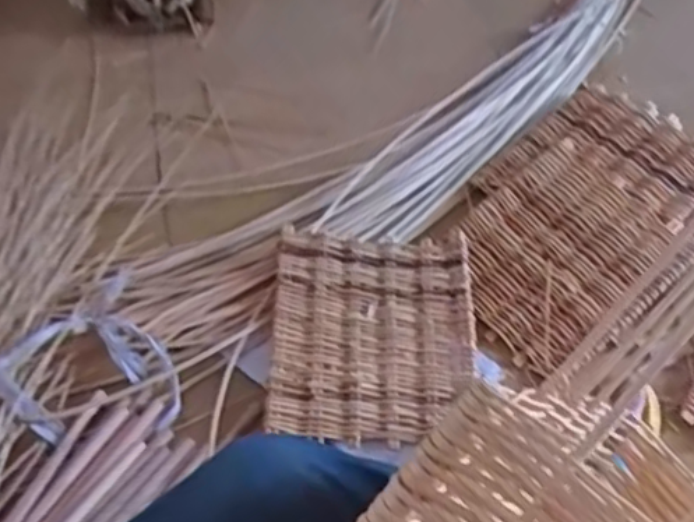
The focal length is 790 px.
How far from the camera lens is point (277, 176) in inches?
45.36

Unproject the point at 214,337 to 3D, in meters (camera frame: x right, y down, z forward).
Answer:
(-0.170, 0.097, 1.007)

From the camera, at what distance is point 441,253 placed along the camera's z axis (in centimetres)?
105.9

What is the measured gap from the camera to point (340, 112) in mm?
1335

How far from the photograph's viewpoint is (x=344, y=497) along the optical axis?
526 mm

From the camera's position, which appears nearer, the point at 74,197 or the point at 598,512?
the point at 598,512

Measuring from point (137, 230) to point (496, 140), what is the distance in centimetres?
55.0

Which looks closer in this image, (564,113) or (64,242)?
(64,242)

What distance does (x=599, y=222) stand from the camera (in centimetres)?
107.3

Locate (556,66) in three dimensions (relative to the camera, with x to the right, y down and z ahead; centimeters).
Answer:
(33.6, -31.3, 127.9)

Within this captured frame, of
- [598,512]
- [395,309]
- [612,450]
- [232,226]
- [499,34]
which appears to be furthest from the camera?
[499,34]

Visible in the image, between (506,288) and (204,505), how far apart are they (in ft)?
2.08

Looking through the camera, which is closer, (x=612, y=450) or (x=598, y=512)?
(x=598, y=512)

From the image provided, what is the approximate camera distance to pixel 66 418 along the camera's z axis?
90.5 centimetres

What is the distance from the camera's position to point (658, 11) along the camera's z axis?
1.38 meters

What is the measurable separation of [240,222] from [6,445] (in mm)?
425

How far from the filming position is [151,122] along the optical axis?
45.82 inches

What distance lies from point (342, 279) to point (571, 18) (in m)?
0.67

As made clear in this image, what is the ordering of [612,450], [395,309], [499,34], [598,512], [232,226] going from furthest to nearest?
[499,34]
[232,226]
[395,309]
[612,450]
[598,512]

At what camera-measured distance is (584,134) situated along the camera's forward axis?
3.847 ft

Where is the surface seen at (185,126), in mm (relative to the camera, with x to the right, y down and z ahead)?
(-241, -200, 1176)

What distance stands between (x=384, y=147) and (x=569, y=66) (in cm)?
35.6

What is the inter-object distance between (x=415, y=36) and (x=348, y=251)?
1.784 ft
